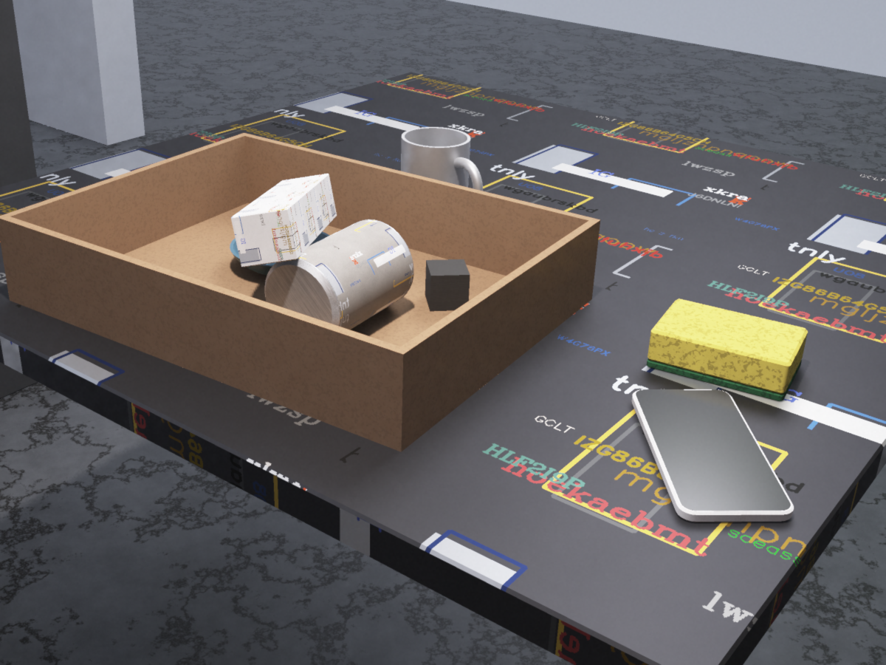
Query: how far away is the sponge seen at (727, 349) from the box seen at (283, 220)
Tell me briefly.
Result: Estimated: 34.7 cm.
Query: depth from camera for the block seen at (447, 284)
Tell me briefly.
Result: Close to 92.2 cm.
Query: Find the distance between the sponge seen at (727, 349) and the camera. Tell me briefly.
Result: The camera is 82.6 cm from the sponge seen at (727, 349).
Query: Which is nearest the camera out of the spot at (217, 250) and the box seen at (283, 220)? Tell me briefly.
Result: The box seen at (283, 220) is closer to the camera.
